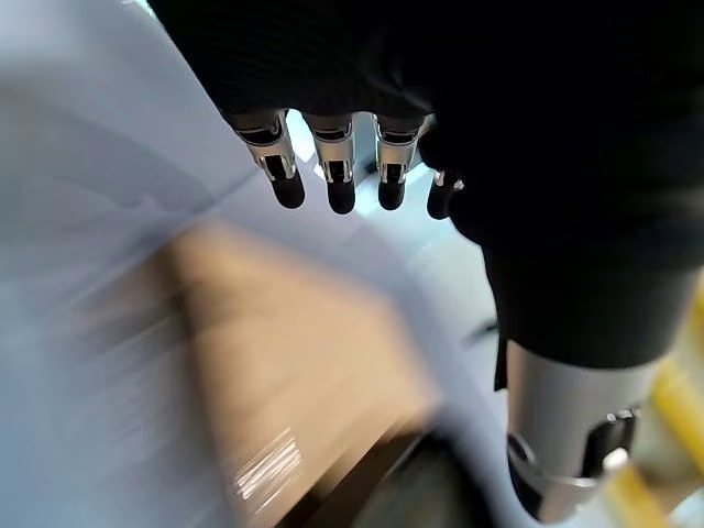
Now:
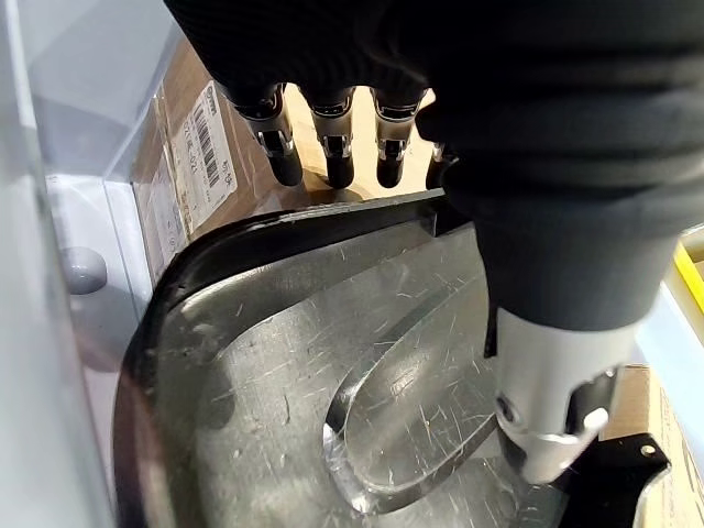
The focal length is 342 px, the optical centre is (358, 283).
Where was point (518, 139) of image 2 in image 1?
on the gripper
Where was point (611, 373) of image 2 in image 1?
on the gripper
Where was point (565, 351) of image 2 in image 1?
on the gripper
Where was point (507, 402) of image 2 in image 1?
on the gripper
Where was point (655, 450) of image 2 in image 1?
out of view
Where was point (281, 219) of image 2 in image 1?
moved
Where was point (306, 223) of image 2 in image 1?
moved
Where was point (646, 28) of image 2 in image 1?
on the gripper
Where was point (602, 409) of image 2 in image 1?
on the gripper
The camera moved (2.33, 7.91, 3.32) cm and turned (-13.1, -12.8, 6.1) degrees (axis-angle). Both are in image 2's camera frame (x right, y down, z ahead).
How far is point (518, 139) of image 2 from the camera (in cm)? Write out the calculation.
In image 1: it moves with the camera, so can't triangulate
Estimated depth ≈ 5.0 cm
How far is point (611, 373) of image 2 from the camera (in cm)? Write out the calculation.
In image 1: it moves with the camera, so can't triangulate
Estimated depth ≈ 6.6 cm
